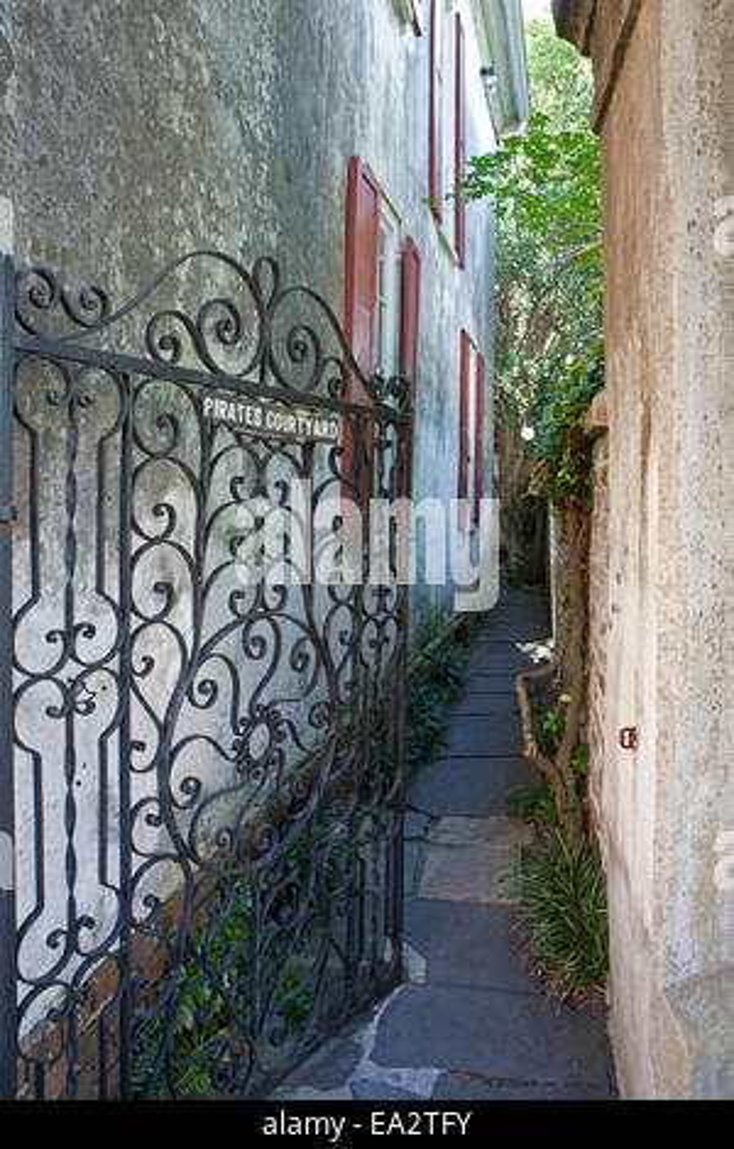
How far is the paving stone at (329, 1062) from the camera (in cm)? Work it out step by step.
Edges: (301, 1087), (355, 1040)
True size ≈ 22.0 cm
Size in the image = sqrt((355 - 301)^2 + (1087 - 1040)^2) = 72 px
Focal length ≈ 960 px
Depth = focal length * true size / size in the image = 960 * 22.0 / 72 = 293.3 cm
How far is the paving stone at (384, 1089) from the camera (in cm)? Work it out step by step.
Edges: (353, 1097), (428, 1097)
True size ≈ 22.1 cm
Size in the image = 428 - 353 = 75 px
Depth = focal length * true size / size in the image = 960 * 22.1 / 75 = 282.9 cm
